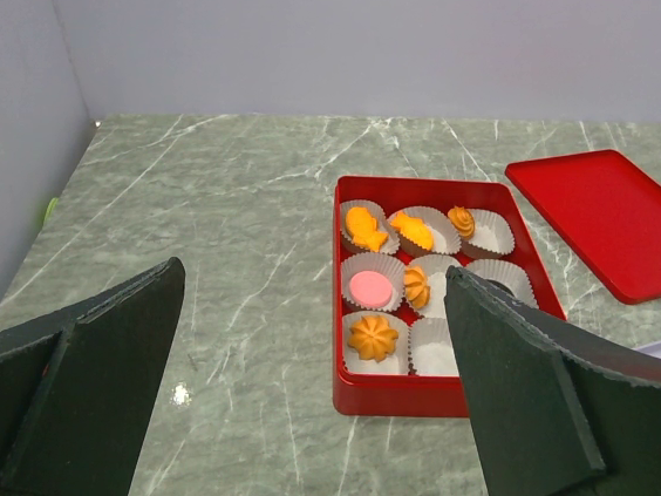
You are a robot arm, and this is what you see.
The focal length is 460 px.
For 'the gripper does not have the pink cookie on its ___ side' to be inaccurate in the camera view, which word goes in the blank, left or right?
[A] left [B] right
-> [B]
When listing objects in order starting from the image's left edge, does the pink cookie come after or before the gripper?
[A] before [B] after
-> [B]
